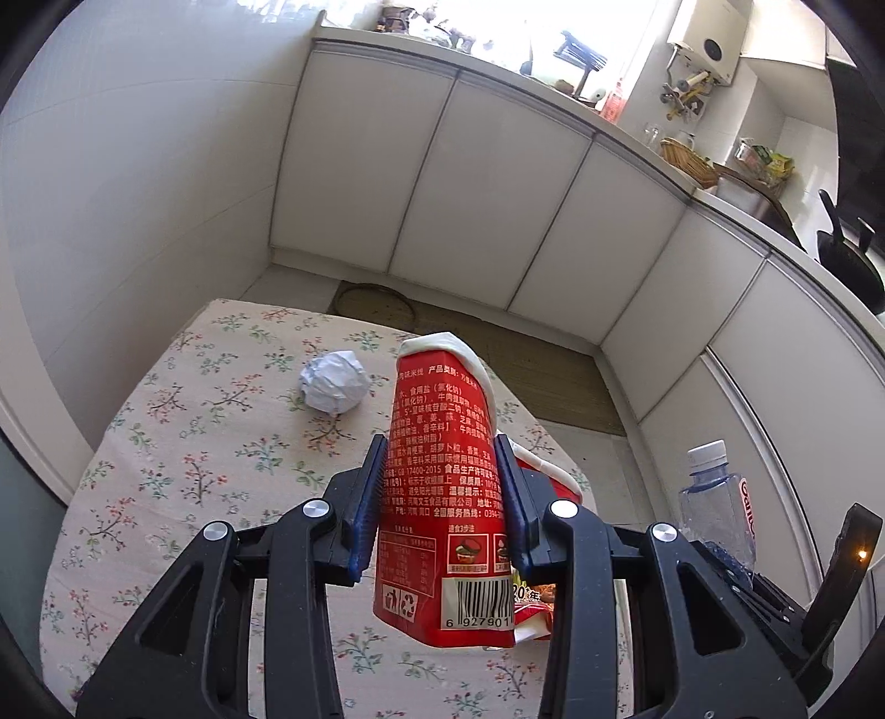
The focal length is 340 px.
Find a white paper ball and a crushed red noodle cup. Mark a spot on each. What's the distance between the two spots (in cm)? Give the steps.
White paper ball: at (334, 381), depth ≈ 33.4 cm
Crushed red noodle cup: at (442, 498), depth ≈ 8.4 cm
Gap in the image plane ≈ 11.0 cm
Depth gap = 33.4 − 8.4 = 25.0 cm
Straight-line distance = √(gap in the image plane² + depth gap²) = √(11.0² + 25.0²) = 27.3 cm
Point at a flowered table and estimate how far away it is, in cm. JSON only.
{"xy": [193, 470], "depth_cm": 25.9}
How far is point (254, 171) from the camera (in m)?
0.646
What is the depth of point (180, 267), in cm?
49.7
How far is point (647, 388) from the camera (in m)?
0.893
